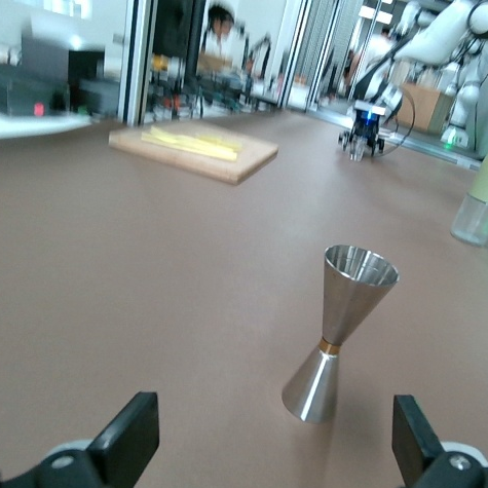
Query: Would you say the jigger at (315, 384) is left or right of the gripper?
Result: right
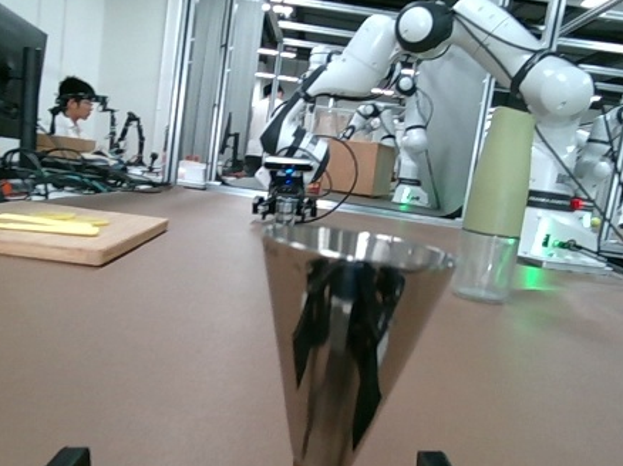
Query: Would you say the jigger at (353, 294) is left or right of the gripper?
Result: right
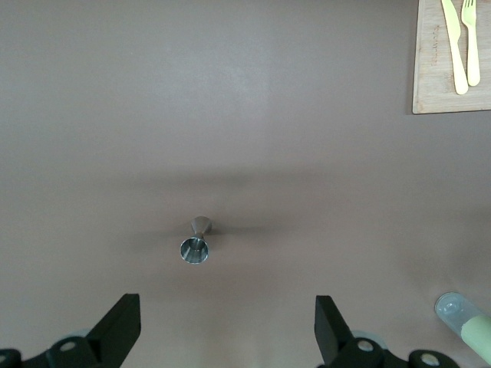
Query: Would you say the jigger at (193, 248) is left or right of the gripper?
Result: left
